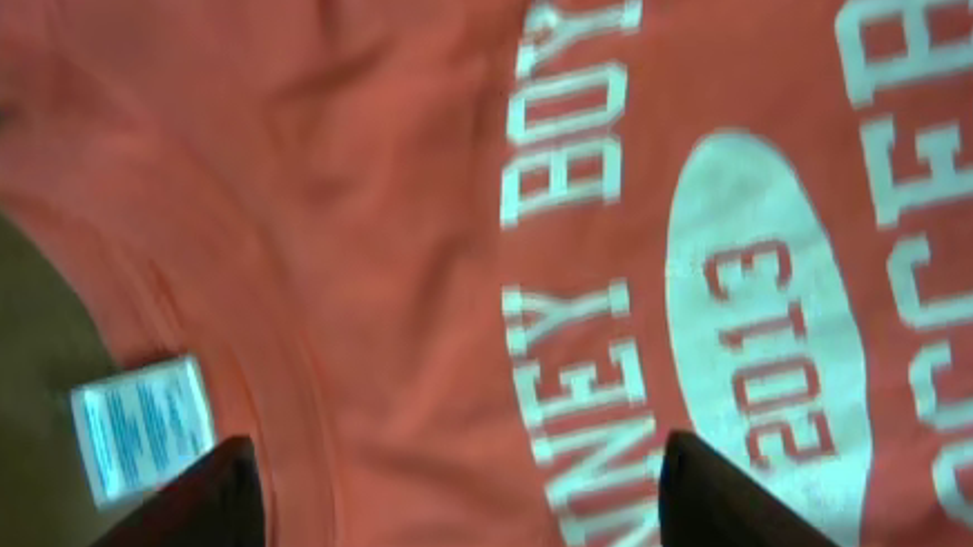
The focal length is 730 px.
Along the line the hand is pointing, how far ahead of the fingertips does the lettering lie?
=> 15.4 cm
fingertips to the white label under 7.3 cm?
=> No
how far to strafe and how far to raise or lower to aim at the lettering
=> 4.8 cm right; 0.7 cm up
